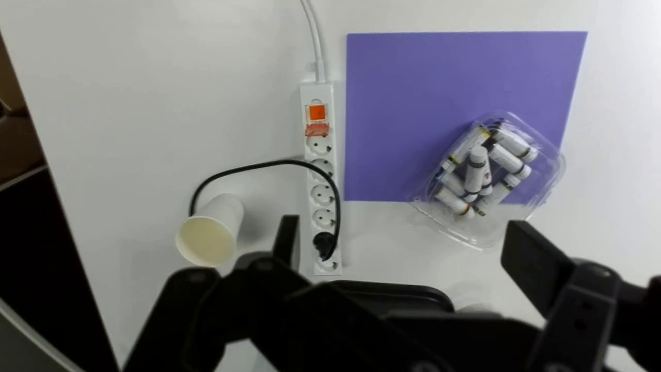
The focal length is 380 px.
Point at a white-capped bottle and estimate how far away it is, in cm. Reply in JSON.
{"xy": [503, 187], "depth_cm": 58.5}
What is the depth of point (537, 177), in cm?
60.2
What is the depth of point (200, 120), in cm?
58.8
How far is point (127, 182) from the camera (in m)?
0.638
